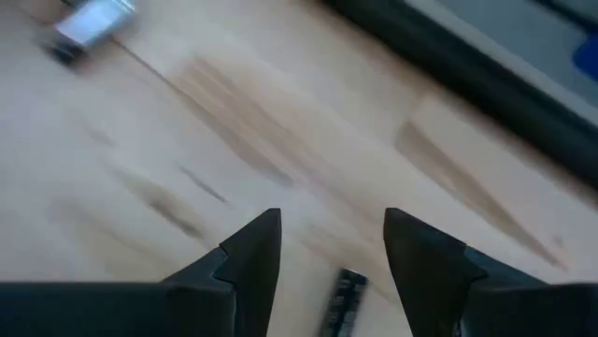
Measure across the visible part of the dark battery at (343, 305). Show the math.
Actual span ≈ 1.3 cm
Edges: (329, 301), (357, 310)
Span in the image = √((357 − 329)² + (310 − 301)²) = 29 px
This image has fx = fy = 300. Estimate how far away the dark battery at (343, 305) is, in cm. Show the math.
Depth = focal length × actual span / span in the image = 300 × 1.3 / 29 = 13.4 cm
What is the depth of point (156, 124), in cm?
15.7
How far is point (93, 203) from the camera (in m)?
0.145
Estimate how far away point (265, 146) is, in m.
0.156
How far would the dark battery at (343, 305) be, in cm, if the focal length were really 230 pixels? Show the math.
Depth = focal length × actual span / span in the image = 230 × 1.3 / 29 = 10.3 cm
